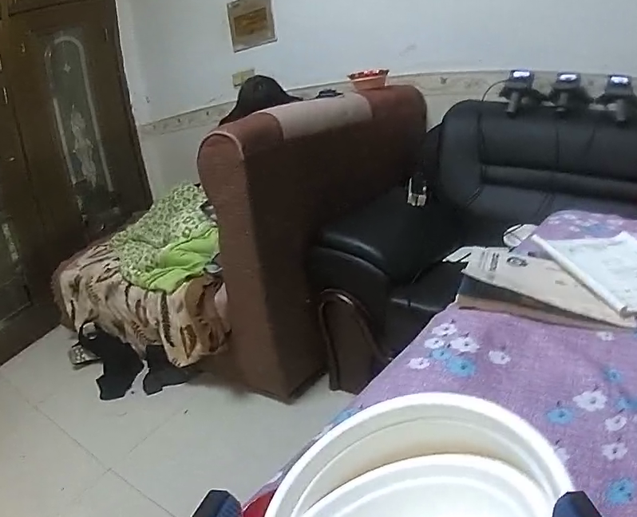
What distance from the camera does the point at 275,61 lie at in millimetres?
2368

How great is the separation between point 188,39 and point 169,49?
0.662 feet

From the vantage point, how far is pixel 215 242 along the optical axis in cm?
176.9

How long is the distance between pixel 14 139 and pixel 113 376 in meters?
1.657

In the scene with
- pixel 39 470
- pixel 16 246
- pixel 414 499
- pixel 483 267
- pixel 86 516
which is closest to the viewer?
pixel 414 499

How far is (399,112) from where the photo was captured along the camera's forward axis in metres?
1.782

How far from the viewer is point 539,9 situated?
152.7 cm

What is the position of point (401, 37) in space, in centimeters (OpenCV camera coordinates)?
(31.0, -94.8, 191.9)

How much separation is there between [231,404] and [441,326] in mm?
1354

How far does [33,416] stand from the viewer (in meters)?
1.856

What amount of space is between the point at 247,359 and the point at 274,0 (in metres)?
1.743

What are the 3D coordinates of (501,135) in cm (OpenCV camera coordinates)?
(60.1, -44.2, 156.7)

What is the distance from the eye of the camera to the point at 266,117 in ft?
4.415

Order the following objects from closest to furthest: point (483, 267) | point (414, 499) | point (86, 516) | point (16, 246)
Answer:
point (414, 499)
point (483, 267)
point (86, 516)
point (16, 246)

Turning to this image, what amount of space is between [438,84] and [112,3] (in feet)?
7.728

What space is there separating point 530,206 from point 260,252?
0.853 metres

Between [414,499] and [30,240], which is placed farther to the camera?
[30,240]

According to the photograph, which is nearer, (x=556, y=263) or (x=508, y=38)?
(x=556, y=263)

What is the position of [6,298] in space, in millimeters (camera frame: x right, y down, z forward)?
(-1873, 128, 2516)

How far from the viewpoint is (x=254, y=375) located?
1.620 metres

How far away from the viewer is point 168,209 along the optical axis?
7.499 feet

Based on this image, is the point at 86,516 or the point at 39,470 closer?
the point at 86,516

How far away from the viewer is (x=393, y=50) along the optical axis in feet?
6.456
